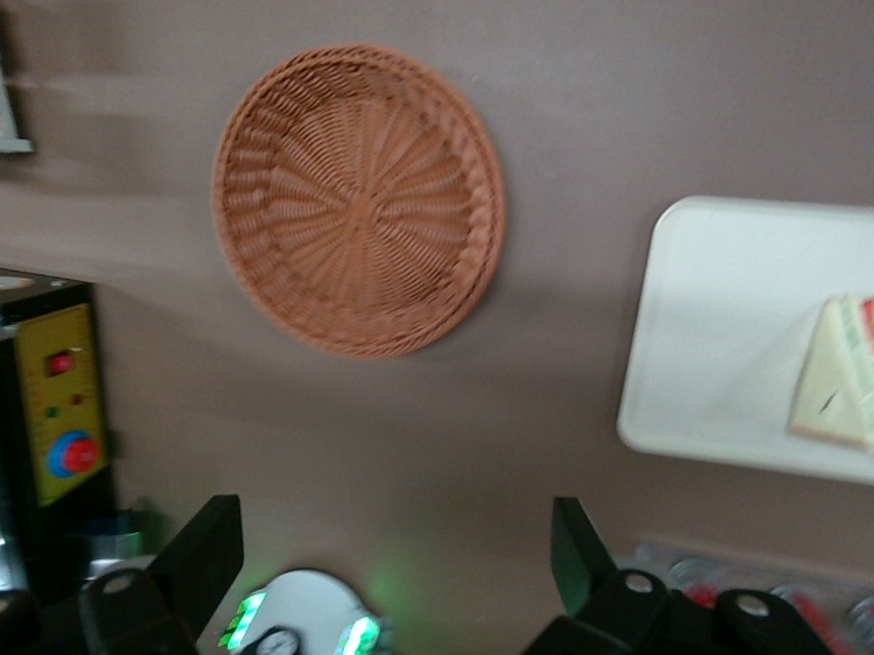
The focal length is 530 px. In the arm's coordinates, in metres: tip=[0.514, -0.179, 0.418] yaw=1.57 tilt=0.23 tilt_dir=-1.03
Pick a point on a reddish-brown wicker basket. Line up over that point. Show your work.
Reddish-brown wicker basket: at (359, 205)
Where the gripper would land: (502, 275)
Offset right in the picture ≈ -0.147 m
Offset up in the picture ≈ 0.072 m
Picture right, in the arm's axes = (cos(yaw), sin(yaw)) = (cos(1.57), sin(1.57)) = (0.001, 1.000)
Picture up, in the arm's axes = (-sin(yaw), cos(yaw)) = (-1.000, 0.001)
Move = offset right · picture right + offset up · picture up = -0.147 · (0.001, 1.000) + 0.072 · (-1.000, 0.001) = (-0.072, -0.147) m
New position = tip + move = (0.514, -0.179) + (-0.072, -0.147) = (0.442, -0.326) m
Length of the move = √((-0.072)² + (-0.147)²) = 0.164 m
Lined up before moving (within 0.02 m)? 0.164 ≥ 0.02, so no
